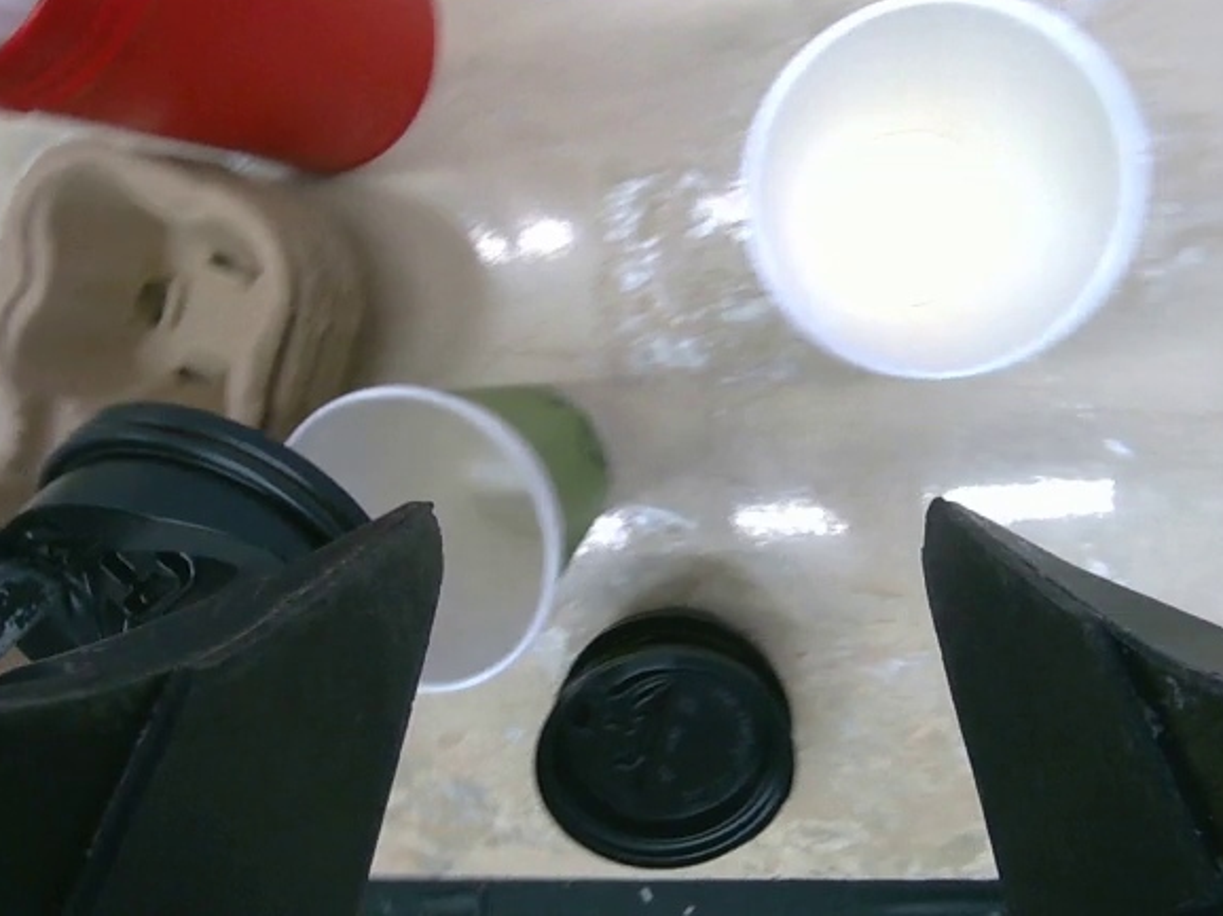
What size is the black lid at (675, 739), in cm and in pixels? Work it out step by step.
Real size ≈ 9.6 cm
Edge pixels: (616, 859), (729, 632)
Apparent size = √((729 − 616)² + (859 − 632)²) = 254 px
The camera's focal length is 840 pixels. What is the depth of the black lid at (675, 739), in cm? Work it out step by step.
Distance from the camera = focal length × real size / apparent size = 840 × 9.6 / 254 = 31.7 cm
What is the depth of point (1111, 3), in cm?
27.6
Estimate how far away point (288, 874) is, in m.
0.093
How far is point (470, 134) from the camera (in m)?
0.322
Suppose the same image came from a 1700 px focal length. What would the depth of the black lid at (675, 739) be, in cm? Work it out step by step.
Distance from the camera = focal length × real size / apparent size = 1700 × 9.6 / 254 = 64.3 cm
